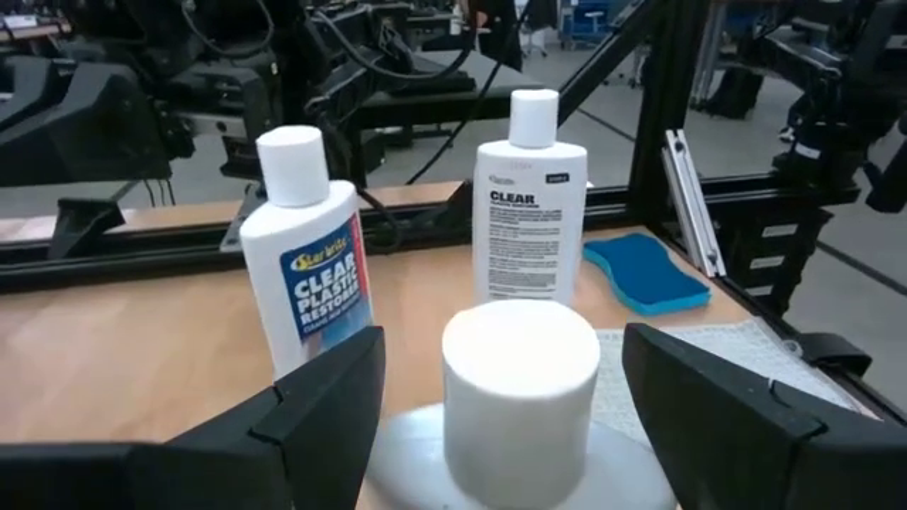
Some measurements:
how much further does the gripper need to advance to be level with the small white bottle at pixel (530, 167)
(in centimeters) Answer in JSON. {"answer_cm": 16.8}
Would you need to slide right to line up with the small white bottle at pixel (530, 167)? Answer in JSON. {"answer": true}
by how far is the small white bottle at pixel (530, 167) above or below the gripper axis in the wrist cam image
(in centimeters) Answer in JSON. Positive means down. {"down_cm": -1.5}
